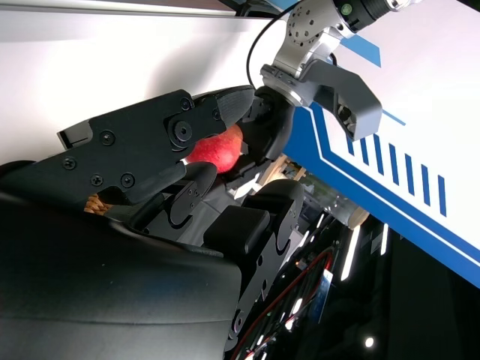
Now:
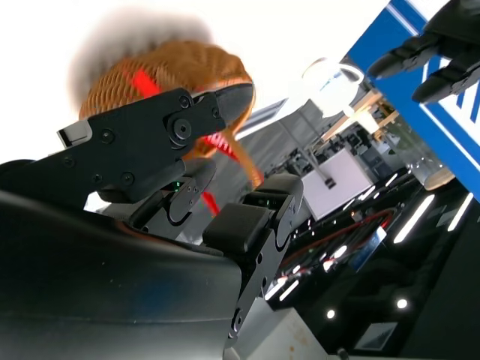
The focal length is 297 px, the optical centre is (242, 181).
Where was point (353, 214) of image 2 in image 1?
[297, 263]
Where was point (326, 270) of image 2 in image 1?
[290, 329]
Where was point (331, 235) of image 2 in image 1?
[284, 291]
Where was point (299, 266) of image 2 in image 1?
[262, 335]
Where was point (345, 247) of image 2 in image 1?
[300, 299]
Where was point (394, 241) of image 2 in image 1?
[342, 279]
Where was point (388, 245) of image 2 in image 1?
[338, 285]
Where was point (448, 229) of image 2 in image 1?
[381, 253]
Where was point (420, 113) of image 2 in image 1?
[323, 164]
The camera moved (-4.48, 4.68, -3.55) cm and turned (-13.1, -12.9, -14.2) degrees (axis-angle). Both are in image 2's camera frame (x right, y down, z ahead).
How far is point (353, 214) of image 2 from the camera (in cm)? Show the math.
Same point in image 1: (297, 263)
Lens distortion: small
Without the rotation = (297, 263) rotated by (13.1, 12.9, 14.2) degrees = (352, 216)
Parallax in y = 216 - 214 = 2 px, too small to triangulate
Estimated depth: about 570.9 cm
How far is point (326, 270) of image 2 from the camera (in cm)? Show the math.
Same point in image 1: (290, 329)
Lens distortion: small
Without the rotation = (290, 329) rotated by (13.1, 12.9, 14.2) degrees = (325, 272)
Parallax in y = 272 - 270 = 2 px, too small to triangulate
Estimated depth: about 488.6 cm
